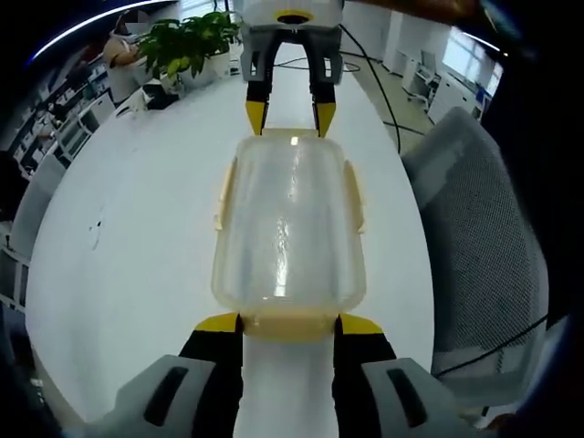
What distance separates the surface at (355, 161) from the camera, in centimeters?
30.5 cm
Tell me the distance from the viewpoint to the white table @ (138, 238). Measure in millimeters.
232 mm
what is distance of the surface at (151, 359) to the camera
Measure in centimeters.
15.3 cm
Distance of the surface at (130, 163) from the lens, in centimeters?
31.7 cm
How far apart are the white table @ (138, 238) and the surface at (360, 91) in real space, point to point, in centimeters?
67.6 cm
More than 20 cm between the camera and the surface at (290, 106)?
Yes
